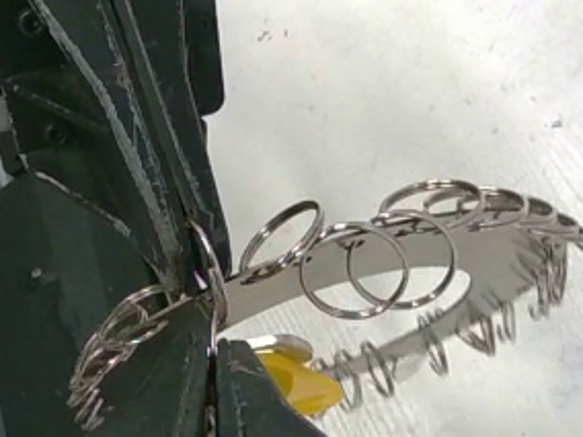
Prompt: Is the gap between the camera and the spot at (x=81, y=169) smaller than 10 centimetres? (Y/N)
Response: N

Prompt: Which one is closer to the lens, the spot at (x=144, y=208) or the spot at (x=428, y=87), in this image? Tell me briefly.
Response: I'd say the spot at (x=144, y=208).

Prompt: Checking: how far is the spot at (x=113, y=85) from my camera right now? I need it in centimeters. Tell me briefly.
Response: 16 centimetres, roughly.

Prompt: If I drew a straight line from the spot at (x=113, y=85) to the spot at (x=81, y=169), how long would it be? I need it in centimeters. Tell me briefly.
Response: 4 centimetres or so.

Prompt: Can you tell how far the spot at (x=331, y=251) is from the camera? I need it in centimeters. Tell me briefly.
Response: The spot at (x=331, y=251) sits about 17 centimetres away.

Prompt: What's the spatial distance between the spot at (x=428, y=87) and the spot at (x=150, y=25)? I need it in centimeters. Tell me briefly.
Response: I'd say 32 centimetres.

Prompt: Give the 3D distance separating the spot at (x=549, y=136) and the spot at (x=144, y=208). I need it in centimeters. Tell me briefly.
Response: Around 31 centimetres.

